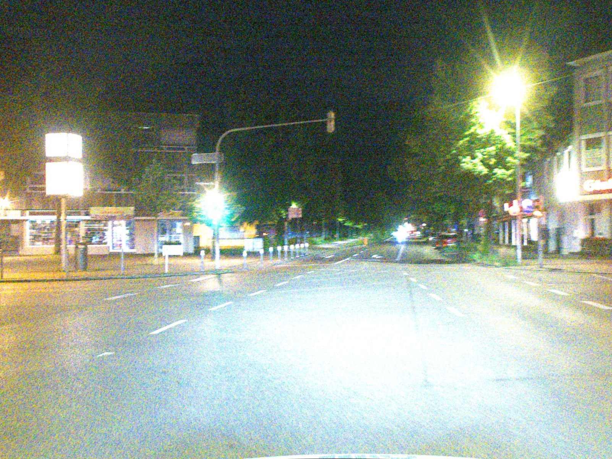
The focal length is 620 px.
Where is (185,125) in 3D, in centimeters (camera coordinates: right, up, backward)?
(-920, 758, -4760)

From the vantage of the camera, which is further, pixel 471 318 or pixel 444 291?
pixel 444 291

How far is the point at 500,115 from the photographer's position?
3114 centimetres

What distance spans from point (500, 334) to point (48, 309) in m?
9.60

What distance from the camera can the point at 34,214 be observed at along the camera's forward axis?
46.5m

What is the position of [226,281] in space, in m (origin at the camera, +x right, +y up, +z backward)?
(-2.76, -1.72, -21.53)

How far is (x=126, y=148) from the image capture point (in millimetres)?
47033

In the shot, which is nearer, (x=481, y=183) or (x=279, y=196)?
(x=481, y=183)

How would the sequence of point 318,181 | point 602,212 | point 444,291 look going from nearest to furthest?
point 444,291, point 602,212, point 318,181

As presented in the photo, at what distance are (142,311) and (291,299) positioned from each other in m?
3.56

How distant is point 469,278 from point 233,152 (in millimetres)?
33759

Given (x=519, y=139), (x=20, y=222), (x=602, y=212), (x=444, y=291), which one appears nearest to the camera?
(x=444, y=291)

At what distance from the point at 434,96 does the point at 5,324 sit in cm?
2710

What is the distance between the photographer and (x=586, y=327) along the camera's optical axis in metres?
10.4

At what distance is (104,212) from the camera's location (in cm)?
4636

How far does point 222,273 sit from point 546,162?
25755mm

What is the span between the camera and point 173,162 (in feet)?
155

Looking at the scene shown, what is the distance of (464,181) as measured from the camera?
33412 mm

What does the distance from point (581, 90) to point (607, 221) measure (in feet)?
23.2

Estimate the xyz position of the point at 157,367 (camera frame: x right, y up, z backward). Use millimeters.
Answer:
(-1707, -1517, -7211)

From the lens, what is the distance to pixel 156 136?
156ft

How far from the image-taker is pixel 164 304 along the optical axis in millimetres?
14231

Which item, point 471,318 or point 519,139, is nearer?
point 471,318
